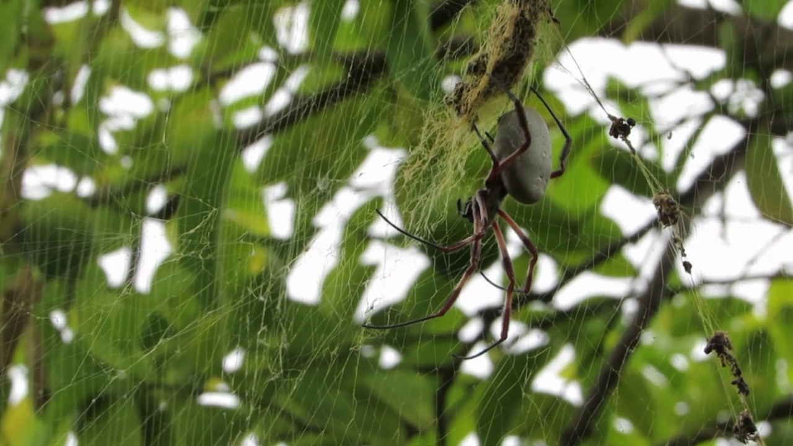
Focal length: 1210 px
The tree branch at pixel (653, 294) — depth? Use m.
approx. 0.81 m

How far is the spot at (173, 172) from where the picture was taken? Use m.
approx. 0.78 m

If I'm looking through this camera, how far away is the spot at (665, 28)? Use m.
approx. 0.80 m

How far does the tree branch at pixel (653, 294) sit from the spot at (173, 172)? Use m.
approx. 0.33 m

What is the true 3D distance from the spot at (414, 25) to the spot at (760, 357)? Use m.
approx. 0.33 m

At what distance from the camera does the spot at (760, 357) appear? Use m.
approx. 0.83 m

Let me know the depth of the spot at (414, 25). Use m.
approx. 0.72 m

